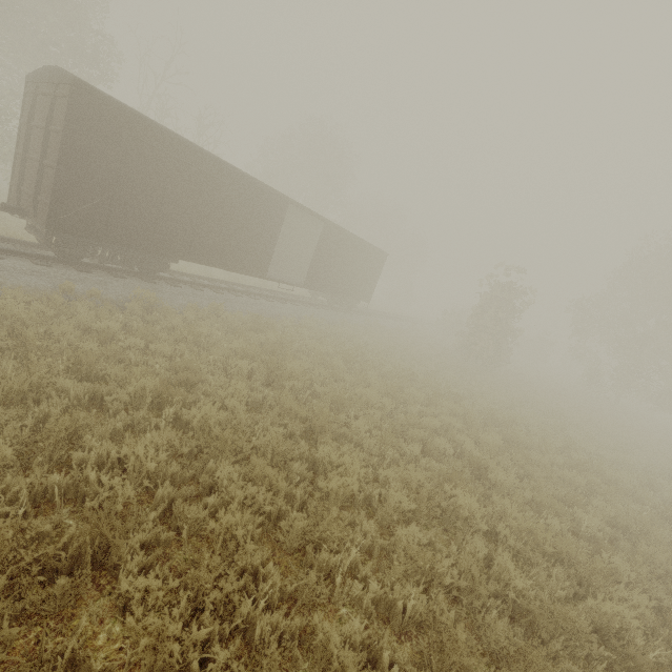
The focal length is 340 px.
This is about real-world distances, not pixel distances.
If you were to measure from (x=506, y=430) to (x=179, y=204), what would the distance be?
43.5 ft

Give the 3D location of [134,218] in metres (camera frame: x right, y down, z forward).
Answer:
(-6.09, -3.55, 10.13)

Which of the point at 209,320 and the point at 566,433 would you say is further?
the point at 566,433

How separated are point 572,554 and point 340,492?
171 inches

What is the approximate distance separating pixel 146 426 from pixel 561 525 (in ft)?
26.0

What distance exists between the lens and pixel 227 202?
40.5 ft

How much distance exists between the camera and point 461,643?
314cm

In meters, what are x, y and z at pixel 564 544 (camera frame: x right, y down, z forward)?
(3.76, 3.43, 5.54)

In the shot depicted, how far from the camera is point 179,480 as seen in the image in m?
4.63

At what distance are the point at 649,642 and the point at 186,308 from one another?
1224cm

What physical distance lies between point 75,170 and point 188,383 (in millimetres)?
6654

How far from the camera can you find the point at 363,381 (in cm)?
1130

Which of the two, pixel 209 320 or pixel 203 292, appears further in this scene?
pixel 203 292

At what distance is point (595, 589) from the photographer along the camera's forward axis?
5197mm

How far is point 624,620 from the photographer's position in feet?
14.7

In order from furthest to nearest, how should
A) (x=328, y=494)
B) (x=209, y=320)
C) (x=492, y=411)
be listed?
(x=492, y=411)
(x=209, y=320)
(x=328, y=494)

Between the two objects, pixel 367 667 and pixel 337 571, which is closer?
pixel 367 667

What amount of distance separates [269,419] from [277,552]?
273 centimetres

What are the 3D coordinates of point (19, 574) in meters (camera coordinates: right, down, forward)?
(-2.84, 2.14, 3.01)

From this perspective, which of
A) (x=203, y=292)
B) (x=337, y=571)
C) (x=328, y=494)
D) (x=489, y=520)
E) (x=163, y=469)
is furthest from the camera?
(x=203, y=292)

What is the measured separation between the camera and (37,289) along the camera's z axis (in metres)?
8.25

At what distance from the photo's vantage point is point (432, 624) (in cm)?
363

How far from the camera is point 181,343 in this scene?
8883 mm
